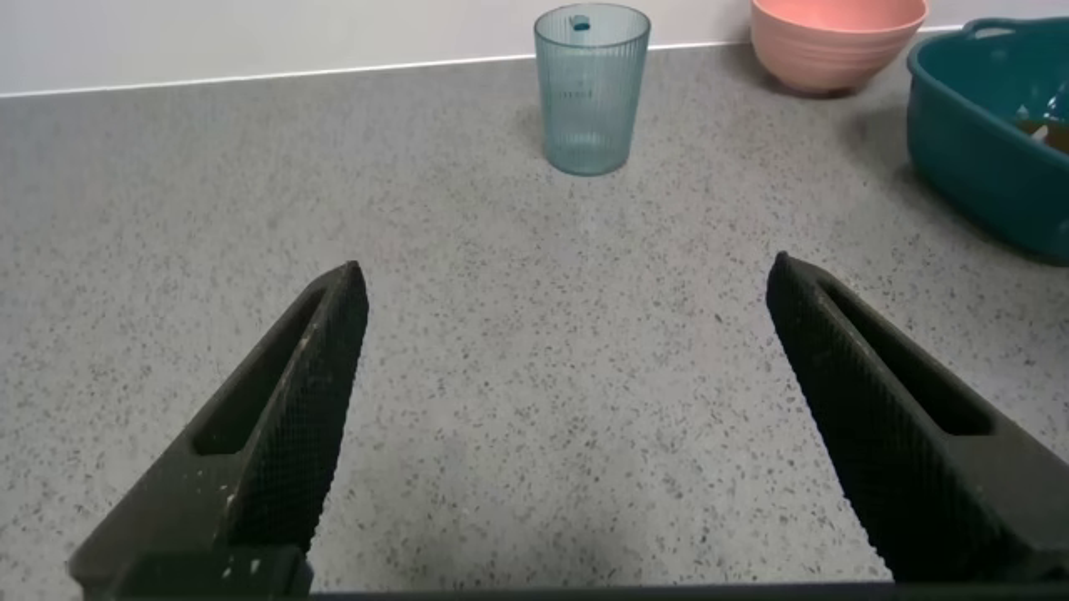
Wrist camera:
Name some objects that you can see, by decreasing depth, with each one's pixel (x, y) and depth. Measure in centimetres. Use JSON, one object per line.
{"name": "pink bowl", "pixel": [809, 45], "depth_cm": 46.3}
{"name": "teal plastic basin", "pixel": [971, 85], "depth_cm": 42.5}
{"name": "blue ribbed glass cup", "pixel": [590, 57], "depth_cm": 36.4}

